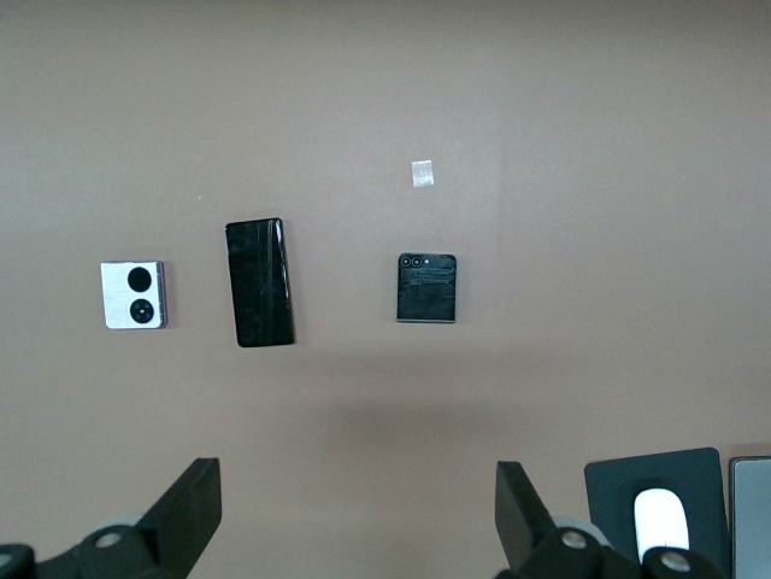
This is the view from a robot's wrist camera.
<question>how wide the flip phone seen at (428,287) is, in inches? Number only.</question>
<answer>3</answer>
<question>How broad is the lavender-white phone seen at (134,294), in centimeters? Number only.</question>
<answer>8</answer>
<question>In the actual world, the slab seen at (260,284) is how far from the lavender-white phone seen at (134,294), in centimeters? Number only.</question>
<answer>16</answer>
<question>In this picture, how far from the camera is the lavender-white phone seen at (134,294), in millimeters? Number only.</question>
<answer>586</answer>
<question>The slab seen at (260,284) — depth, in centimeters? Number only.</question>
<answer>58</answer>
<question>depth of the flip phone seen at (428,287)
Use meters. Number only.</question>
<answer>0.57</answer>
